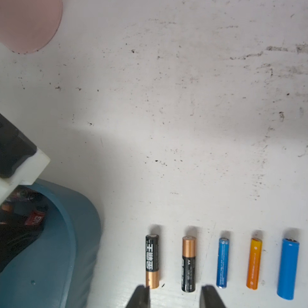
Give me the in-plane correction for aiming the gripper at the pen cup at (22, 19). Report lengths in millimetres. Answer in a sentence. Translate 151 mm left and 124 mm up.
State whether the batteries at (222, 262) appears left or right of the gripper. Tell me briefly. right
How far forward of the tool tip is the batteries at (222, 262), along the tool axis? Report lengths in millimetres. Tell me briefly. Approx. 87 mm.
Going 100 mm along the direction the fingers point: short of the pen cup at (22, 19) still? yes
